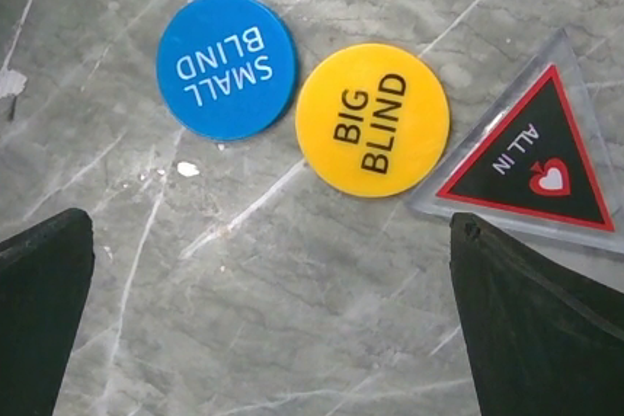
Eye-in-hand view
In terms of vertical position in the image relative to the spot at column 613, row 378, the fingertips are further up.
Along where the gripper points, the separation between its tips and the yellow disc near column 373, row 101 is 6.1 cm.
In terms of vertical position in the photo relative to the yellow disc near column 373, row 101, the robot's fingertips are further down.
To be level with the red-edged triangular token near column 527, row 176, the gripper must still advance 3.5 cm.
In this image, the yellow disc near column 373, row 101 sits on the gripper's right.
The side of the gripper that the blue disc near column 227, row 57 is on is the left.
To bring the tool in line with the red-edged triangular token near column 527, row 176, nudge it right.
